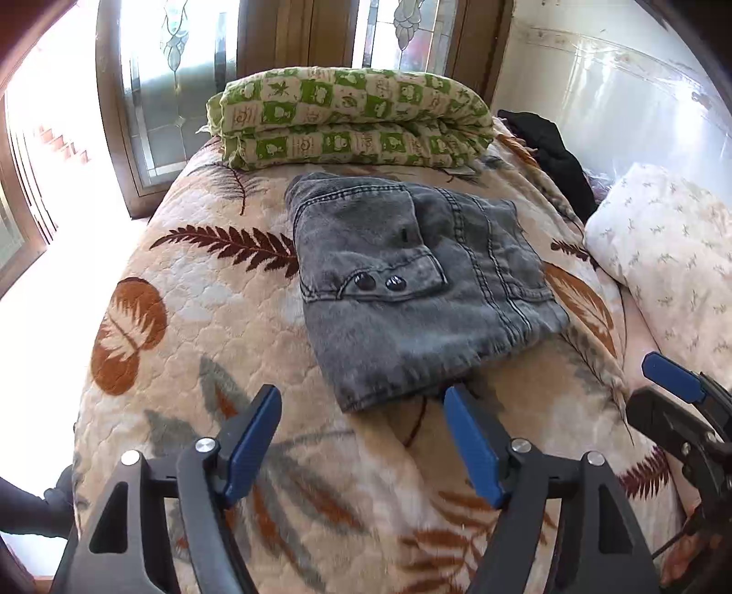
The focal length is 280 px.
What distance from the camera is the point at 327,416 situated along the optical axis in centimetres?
17.4

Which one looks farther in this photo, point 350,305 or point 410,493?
point 350,305

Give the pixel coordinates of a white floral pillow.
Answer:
(668,256)

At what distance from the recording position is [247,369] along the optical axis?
7.32 inches

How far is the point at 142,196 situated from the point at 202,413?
4.324 feet

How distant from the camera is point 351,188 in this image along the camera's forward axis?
228mm

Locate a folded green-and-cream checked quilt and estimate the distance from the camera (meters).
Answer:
(352, 118), 0.329 meters

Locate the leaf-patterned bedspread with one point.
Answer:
[191,320]

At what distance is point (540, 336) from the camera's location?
19.5cm

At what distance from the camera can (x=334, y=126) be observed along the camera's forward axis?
0.347 meters

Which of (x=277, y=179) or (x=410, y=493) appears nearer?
(x=410, y=493)

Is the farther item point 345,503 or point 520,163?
point 520,163

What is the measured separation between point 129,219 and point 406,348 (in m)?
1.488

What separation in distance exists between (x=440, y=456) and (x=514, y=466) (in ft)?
0.382

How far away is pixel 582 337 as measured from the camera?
0.796ft

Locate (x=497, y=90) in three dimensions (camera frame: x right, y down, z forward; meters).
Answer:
(0.551, -0.906, 0.766)

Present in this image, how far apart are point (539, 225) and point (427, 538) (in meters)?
0.452

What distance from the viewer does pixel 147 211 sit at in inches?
38.22

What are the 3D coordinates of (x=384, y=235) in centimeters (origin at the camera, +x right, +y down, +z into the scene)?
(1.8, -6.2, 21.5)

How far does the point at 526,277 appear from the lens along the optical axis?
0.743ft
